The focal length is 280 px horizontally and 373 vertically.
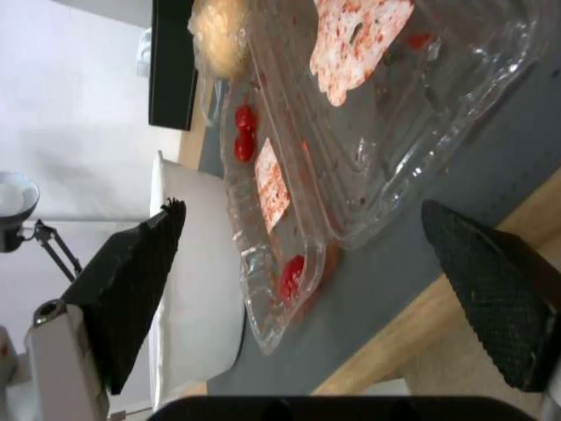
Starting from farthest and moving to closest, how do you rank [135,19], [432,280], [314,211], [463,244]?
[135,19] → [314,211] → [432,280] → [463,244]

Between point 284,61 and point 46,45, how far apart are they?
684 mm

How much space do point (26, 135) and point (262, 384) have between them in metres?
0.832

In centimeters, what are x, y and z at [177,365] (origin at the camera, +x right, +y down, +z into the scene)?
(-10.7, 12.0, 28.9)

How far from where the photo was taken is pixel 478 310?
0.090 metres

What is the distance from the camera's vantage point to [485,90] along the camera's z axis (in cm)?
11.3

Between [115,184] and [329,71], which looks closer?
[329,71]

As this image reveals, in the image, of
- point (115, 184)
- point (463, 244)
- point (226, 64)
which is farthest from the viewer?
point (115, 184)

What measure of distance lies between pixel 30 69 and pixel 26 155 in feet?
0.697

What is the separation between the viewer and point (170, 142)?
0.867m

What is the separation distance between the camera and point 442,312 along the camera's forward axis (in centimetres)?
12.8

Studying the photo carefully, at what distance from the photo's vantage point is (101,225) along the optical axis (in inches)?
37.81

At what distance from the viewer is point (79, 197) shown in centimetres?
90.0

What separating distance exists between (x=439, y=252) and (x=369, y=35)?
91 millimetres

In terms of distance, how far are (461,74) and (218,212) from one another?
250mm

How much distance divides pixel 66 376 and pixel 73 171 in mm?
973

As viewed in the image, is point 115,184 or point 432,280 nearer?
point 432,280

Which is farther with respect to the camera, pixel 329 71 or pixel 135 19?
pixel 135 19

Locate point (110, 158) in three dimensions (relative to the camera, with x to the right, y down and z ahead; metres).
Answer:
(-0.512, -0.112, 0.844)

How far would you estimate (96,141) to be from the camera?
2.629 feet

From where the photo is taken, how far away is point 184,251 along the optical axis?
10.91 inches

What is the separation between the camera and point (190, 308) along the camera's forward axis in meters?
0.281

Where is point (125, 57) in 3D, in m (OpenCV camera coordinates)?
(-0.380, -0.276, 0.689)
